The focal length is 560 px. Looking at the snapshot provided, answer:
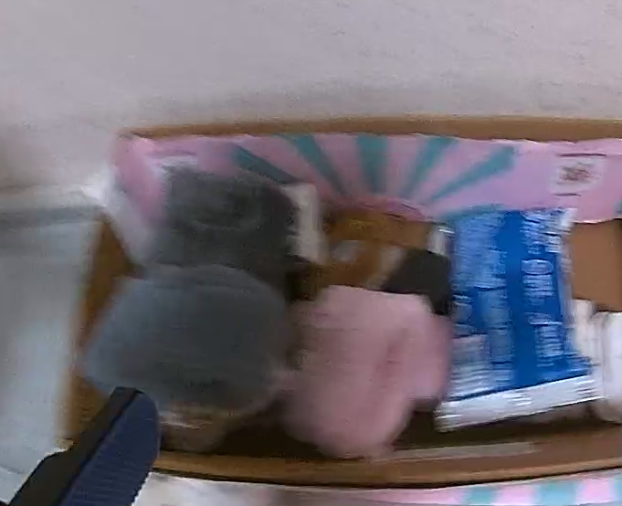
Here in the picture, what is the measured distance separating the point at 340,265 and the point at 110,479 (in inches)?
9.45

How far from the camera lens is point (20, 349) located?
0.381 metres

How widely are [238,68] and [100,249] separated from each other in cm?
12.5

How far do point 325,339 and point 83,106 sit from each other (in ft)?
0.681

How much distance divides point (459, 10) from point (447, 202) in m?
0.119

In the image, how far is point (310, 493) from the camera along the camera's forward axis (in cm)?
30.6

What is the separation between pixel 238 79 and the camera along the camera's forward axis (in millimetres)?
297

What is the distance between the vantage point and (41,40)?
0.281 metres

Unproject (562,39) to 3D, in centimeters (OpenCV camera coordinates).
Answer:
(12.4, -10.7, 24.6)

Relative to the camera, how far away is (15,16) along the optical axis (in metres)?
0.265

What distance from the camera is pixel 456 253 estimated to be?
321mm

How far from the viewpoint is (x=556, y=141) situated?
281mm

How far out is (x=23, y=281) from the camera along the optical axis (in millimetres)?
404

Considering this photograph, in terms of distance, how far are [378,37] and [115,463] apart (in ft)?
0.764

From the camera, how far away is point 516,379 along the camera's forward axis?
0.922 ft

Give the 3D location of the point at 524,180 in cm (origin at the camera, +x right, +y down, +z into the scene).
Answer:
(12.2, -4.1, 30.4)

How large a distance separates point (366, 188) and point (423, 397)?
122 millimetres

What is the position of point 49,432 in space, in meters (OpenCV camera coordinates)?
(-0.186, 0.126, 0.351)
